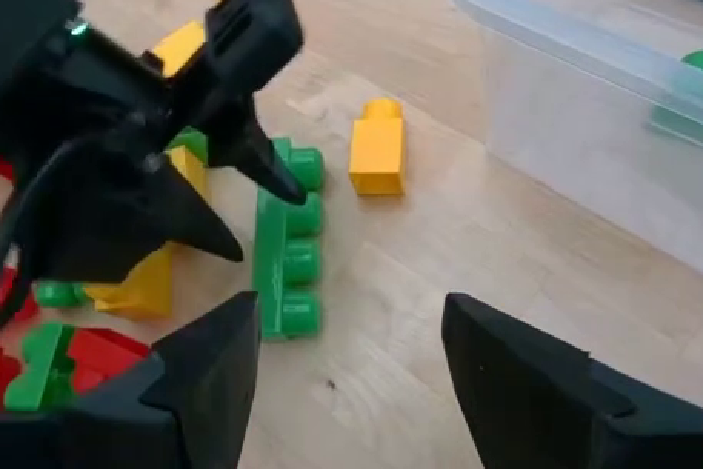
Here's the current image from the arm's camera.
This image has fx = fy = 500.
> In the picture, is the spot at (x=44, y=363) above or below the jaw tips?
Below
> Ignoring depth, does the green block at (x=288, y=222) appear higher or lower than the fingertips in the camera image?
Higher
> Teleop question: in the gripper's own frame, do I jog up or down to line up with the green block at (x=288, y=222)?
Down
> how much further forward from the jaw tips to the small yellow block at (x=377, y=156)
198 millimetres
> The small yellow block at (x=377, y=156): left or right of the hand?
Right
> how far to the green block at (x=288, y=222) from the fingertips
200 millimetres
